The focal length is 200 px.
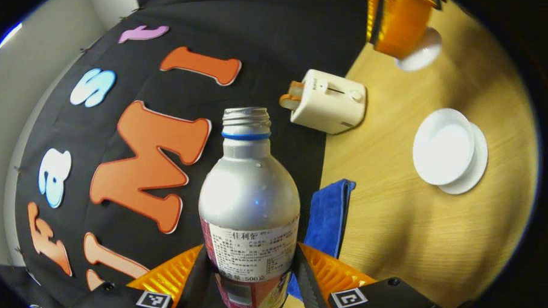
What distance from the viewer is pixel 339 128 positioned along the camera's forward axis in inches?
19.72

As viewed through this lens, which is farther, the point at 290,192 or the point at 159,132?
the point at 159,132

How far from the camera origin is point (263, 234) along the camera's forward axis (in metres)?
0.087

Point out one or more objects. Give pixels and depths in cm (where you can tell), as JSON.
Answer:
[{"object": "uncapped water bottle", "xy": [249, 209]}, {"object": "toaster", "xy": [327, 102], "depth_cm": 41.0}, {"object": "counter", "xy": [406, 234]}, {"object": "open teacup", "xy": [443, 147]}]

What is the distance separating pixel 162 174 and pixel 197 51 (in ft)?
1.571

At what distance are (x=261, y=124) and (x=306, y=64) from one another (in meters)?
0.590

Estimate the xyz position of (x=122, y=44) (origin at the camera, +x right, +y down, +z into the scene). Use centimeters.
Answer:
(-60.9, -55.3, 49.5)

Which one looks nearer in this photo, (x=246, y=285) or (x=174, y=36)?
(x=246, y=285)

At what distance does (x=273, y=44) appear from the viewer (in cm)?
57.1

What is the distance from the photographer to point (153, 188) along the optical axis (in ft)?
1.295

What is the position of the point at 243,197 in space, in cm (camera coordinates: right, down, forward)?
(-1.4, 2.3, 8.7)

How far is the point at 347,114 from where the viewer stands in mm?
420

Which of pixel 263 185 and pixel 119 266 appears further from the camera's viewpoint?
pixel 119 266

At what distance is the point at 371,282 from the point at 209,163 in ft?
1.436

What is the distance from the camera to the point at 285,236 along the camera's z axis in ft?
0.311

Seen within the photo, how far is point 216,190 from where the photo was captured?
0.303ft

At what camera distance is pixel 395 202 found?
8.99 inches

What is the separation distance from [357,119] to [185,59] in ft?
1.817
